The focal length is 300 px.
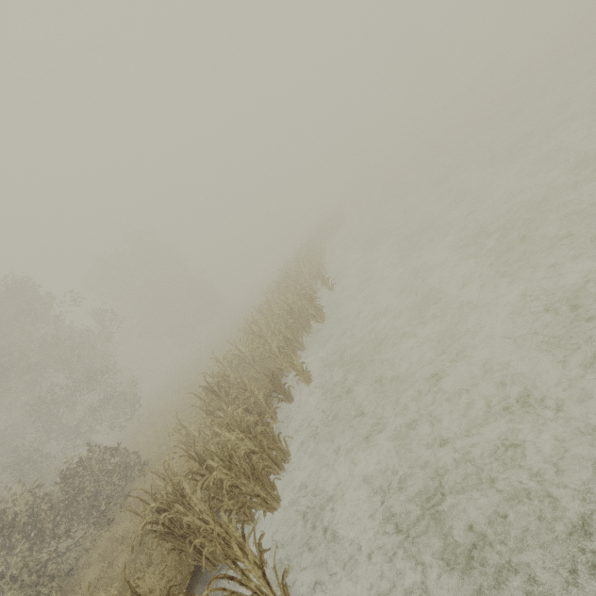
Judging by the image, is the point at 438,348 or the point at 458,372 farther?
the point at 438,348

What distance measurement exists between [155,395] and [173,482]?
3259 cm

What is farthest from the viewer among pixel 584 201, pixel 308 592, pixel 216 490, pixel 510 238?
pixel 510 238

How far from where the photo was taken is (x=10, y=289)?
1938 centimetres

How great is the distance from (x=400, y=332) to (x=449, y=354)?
6.49 ft

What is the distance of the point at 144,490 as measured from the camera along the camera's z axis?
5425 millimetres

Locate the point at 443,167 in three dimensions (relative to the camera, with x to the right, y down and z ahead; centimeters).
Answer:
(996, -893, 2067)

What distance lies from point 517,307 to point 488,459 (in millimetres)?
3197

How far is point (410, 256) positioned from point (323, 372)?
6.52m

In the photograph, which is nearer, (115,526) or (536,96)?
(115,526)

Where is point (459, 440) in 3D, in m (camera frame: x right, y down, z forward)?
(2.43, 2.15, 4.55)

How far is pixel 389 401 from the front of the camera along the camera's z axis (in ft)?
20.4

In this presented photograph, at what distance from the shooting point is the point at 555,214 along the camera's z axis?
24.2ft

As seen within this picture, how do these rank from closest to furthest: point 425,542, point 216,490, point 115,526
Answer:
point 425,542 → point 216,490 → point 115,526

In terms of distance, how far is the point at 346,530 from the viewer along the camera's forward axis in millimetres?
4510

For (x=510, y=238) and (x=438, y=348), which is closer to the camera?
(x=438, y=348)

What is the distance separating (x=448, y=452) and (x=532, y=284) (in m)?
3.91

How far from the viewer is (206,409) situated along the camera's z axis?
8.82m

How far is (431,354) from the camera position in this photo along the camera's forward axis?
661 centimetres
